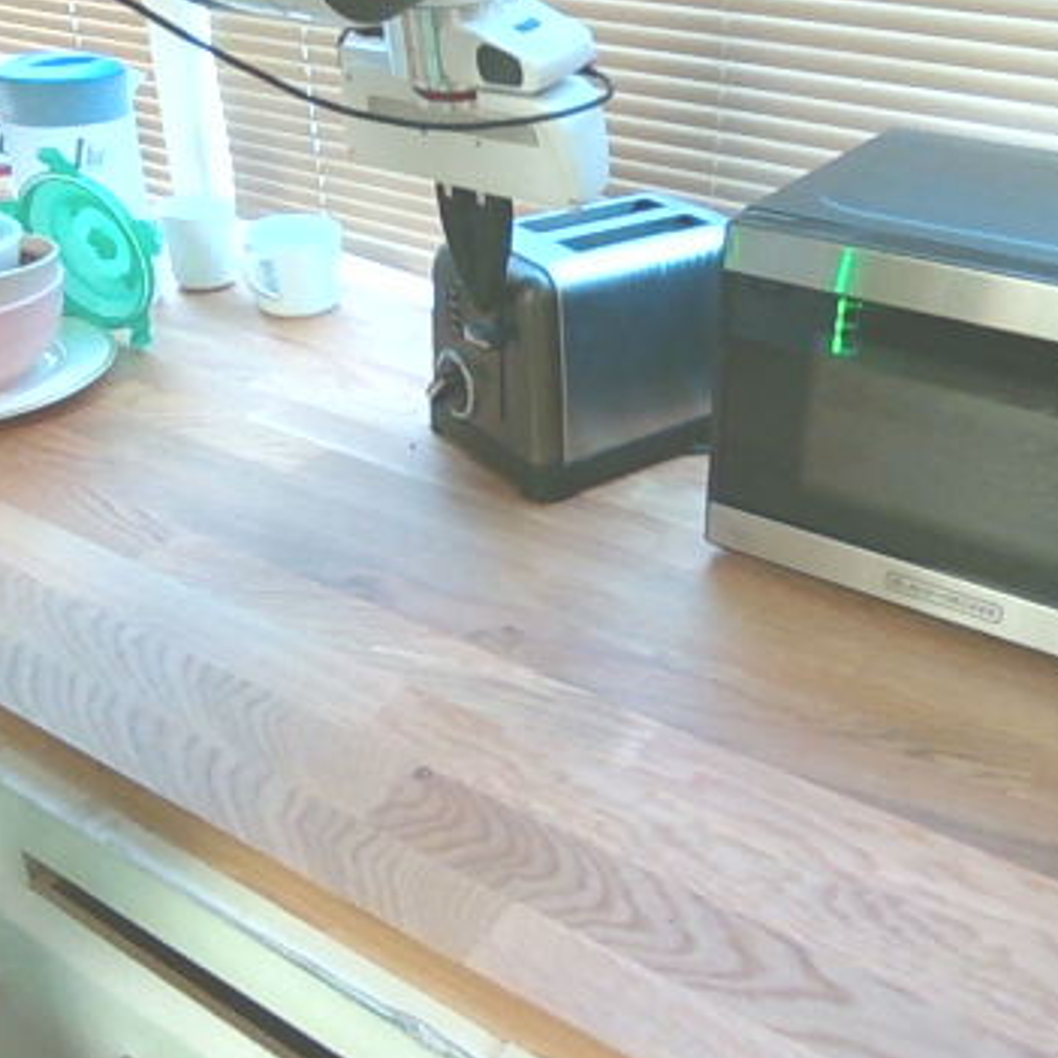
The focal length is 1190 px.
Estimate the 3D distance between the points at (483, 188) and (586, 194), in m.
0.09
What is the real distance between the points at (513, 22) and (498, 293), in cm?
19.4
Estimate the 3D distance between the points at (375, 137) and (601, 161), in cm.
17.3
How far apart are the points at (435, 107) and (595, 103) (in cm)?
11.2
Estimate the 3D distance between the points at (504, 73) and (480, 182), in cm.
9.3
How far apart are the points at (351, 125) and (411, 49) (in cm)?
11.7
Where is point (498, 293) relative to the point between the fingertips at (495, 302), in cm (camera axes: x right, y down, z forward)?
0.4, -0.4, -1.8
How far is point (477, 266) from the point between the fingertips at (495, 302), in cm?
3.5
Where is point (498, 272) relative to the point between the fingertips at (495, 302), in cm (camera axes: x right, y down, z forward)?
0.5, -1.6, -3.1
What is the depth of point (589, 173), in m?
0.73
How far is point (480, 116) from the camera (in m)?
0.75
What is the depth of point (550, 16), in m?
0.71
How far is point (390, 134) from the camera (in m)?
0.80
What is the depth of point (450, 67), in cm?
70.6
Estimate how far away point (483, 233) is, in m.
0.81
